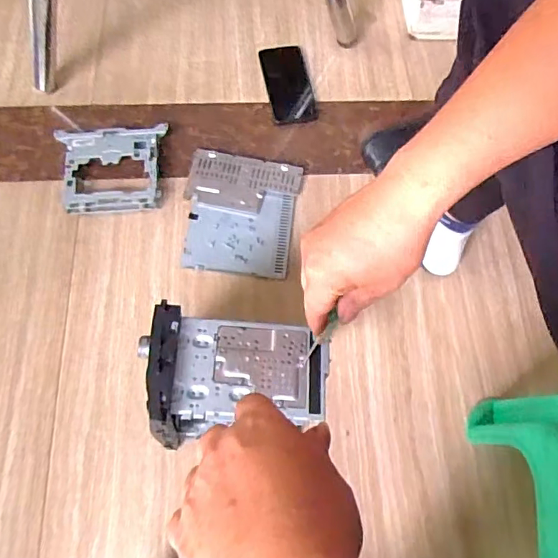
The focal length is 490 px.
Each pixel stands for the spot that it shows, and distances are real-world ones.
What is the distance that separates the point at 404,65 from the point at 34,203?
2.272 feet

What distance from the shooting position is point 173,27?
887 mm

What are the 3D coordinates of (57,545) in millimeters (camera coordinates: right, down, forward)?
(-268, 323, 594)

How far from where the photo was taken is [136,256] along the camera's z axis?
74.0 cm

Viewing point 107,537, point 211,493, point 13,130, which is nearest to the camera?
point 211,493

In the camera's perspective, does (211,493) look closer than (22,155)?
Yes

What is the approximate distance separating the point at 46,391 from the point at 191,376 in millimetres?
293

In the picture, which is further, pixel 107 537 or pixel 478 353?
pixel 478 353

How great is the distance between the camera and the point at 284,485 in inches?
8.02

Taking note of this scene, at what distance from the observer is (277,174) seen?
0.78m

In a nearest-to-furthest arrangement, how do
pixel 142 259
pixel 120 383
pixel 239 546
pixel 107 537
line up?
1. pixel 239 546
2. pixel 107 537
3. pixel 120 383
4. pixel 142 259

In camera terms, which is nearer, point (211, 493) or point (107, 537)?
point (211, 493)

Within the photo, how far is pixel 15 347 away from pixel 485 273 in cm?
69.6

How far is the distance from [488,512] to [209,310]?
45.3cm

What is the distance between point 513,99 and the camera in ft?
0.93

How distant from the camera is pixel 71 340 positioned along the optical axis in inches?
26.90

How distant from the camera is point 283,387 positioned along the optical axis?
0.49 metres

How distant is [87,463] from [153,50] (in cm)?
68.4

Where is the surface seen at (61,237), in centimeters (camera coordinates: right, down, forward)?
(-33.3, -6.3, 74.9)

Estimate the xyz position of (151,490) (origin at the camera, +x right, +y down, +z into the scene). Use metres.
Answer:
(-0.161, 0.268, 0.621)

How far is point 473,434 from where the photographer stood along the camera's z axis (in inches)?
25.53

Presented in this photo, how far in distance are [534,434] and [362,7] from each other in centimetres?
85.2

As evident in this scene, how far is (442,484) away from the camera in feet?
2.06
